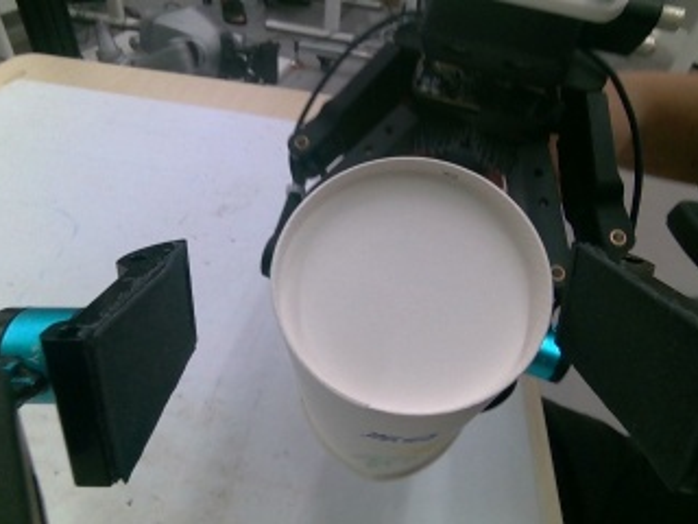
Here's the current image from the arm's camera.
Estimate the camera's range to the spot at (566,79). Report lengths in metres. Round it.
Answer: 0.15
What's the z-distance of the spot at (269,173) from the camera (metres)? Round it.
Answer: 0.41
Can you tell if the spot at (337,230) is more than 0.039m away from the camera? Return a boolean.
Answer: true
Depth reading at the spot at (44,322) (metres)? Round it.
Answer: 0.08
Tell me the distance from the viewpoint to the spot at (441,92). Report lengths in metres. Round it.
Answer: 0.16
